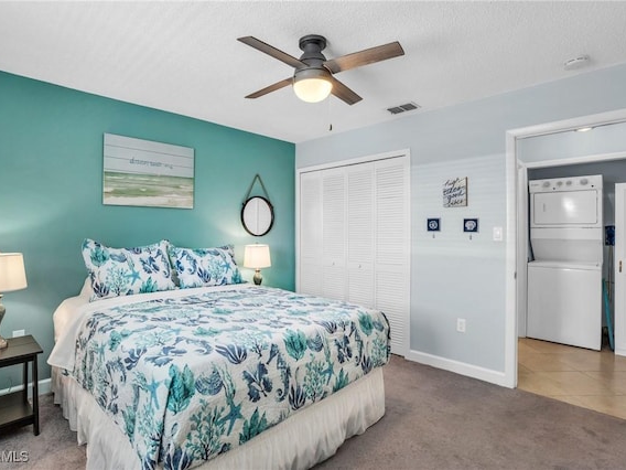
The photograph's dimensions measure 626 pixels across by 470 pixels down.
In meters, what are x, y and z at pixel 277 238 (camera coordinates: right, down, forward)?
(-0.47, 0.05, 4.60)

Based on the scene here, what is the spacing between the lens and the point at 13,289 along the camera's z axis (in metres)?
2.19

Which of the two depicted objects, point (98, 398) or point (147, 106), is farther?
point (147, 106)

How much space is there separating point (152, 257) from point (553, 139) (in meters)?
4.62

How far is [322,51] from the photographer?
2275 millimetres

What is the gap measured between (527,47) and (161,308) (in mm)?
2948

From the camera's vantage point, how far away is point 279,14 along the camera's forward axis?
6.32ft

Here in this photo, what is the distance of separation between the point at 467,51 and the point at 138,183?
293 cm

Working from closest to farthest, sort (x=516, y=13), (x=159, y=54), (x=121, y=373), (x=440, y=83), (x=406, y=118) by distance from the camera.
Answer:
1. (x=121, y=373)
2. (x=516, y=13)
3. (x=159, y=54)
4. (x=440, y=83)
5. (x=406, y=118)

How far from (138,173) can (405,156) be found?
265 cm

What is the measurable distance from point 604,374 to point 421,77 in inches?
123

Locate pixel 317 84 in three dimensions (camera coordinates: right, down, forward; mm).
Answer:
(27, -868, 2040)

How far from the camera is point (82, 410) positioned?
6.65 feet

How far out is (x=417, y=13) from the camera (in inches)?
76.7

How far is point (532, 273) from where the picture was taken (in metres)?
4.33

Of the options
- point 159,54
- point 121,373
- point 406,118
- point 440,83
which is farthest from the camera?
point 406,118

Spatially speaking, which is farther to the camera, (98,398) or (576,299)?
(576,299)

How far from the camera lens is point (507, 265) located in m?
3.03

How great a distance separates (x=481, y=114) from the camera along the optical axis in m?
3.20

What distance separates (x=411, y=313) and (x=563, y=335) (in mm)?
1944

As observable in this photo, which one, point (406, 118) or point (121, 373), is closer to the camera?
point (121, 373)

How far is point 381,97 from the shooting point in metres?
3.18

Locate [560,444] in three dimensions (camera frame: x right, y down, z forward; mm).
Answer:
(1504, 1271, 2185)
